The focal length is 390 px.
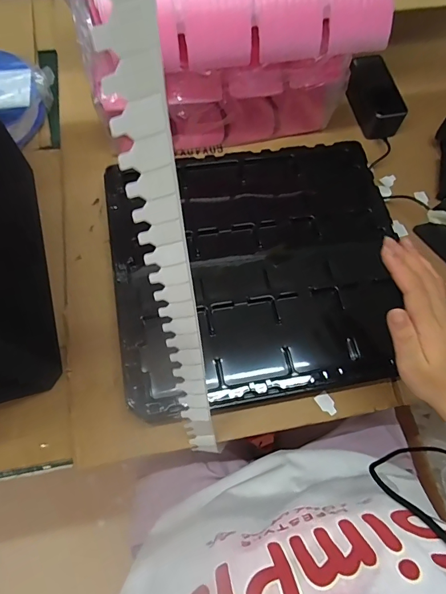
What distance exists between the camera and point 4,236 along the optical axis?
17.38 inches

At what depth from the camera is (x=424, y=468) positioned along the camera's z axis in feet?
2.292

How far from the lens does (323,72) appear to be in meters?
0.507

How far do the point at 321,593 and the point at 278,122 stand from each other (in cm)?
59.0

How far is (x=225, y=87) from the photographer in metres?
0.507

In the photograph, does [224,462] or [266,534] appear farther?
[224,462]

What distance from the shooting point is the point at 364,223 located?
52.9cm

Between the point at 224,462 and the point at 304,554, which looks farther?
the point at 224,462

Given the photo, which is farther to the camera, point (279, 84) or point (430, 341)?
point (279, 84)

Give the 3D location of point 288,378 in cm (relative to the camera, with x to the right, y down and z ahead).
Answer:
(7.4, 9.3, 44.2)

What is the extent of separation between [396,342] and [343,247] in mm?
195

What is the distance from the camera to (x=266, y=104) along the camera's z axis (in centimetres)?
57.1

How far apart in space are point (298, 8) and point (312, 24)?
0.075ft

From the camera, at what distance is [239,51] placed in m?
0.438

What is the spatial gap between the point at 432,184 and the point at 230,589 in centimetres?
59.5

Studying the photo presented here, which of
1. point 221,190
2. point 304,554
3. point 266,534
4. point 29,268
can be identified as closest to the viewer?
point 304,554

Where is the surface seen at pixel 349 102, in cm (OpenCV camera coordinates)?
(21.1, -32.5, 64.8)

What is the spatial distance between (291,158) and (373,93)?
0.579 ft

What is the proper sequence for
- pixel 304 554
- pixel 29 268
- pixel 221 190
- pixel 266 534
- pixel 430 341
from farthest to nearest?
pixel 221 190 → pixel 29 268 → pixel 430 341 → pixel 266 534 → pixel 304 554

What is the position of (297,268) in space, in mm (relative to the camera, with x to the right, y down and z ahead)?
(97, -38, 508)

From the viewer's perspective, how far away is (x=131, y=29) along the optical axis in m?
0.419

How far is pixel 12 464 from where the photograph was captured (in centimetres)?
44.5

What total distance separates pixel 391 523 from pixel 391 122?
0.556 meters
